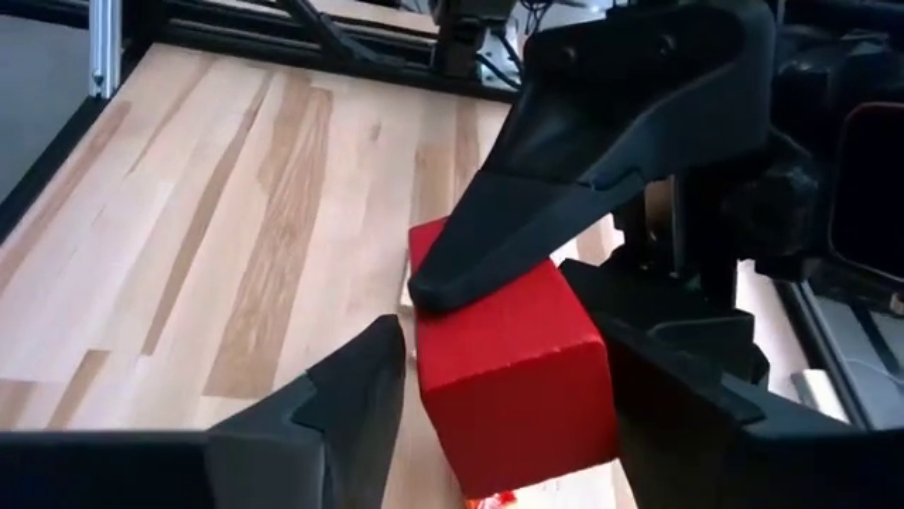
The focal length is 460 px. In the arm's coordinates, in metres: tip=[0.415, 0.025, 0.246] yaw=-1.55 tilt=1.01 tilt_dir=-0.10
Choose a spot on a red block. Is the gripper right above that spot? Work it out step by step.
Red block: pixel (513, 365)
Where the gripper would land: (505, 336)
Gap right in the image ≈ -0.007 m
Gap up in the image ≈ -0.020 m
Image right, in the arm's axes = (cos(yaw), sin(yaw)) = (cos(-1.55), sin(-1.55)) = (0.021, -1.000)
Image up, in the arm's axes = (-sin(yaw), cos(yaw)) = (1.000, 0.021)
Move = gap right × image right + gap up × image up = -0.007 × (0.021, -1.000) + (-0.020) × (1.000, 0.021) = (-0.020, 0.007) m
New position = tip + move = (0.415, 0.025) + (-0.020, 0.007) = (0.395, 0.032) m
Length of the move = √((-0.020)² + 0.007²) = 0.021 m
Lined up (within 0.02 m)? 0.021 ≥ 0.02, so no
